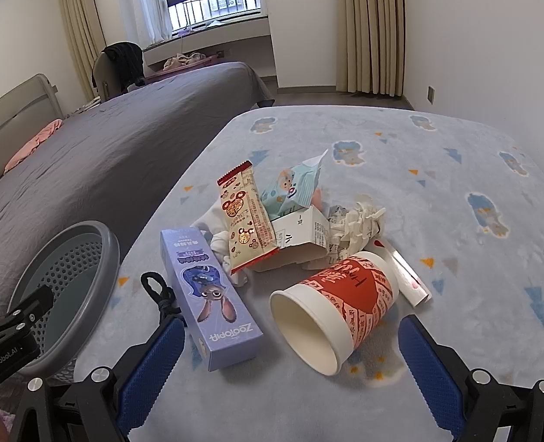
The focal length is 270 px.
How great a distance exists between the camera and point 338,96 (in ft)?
6.519

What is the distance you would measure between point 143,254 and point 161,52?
286.8 cm

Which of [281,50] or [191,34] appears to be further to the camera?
[191,34]

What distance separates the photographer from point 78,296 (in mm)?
412

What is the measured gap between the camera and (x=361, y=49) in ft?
5.453

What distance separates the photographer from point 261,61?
244.5 cm

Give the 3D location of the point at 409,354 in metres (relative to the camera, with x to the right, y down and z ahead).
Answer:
(0.057, 0.054, 0.090)

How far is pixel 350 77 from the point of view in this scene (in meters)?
1.863

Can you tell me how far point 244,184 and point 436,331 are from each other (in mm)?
238

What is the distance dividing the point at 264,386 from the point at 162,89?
1.315m

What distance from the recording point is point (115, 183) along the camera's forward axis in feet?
1.963

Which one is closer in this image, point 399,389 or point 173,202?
point 399,389

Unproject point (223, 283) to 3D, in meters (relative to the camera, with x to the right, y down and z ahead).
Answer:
(-0.042, 0.053, 0.222)

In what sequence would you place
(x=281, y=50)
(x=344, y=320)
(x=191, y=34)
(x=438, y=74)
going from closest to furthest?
1. (x=344, y=320)
2. (x=438, y=74)
3. (x=281, y=50)
4. (x=191, y=34)

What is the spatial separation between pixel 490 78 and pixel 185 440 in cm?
114.3

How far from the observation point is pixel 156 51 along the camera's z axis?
2.239 meters

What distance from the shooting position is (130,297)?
26.3cm

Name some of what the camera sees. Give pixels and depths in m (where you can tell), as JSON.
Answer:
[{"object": "red-edged snack wrapper", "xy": [247, 222], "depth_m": 0.249}, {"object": "purple Zootopia box", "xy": [208, 293], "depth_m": 0.207}, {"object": "red-and-white paper cup", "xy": [336, 306], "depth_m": 0.154}, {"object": "white carton", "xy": [301, 237], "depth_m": 0.216}, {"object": "black cord", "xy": [158, 291]}, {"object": "light blue wipes packet", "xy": [290, 187], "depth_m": 0.235}]
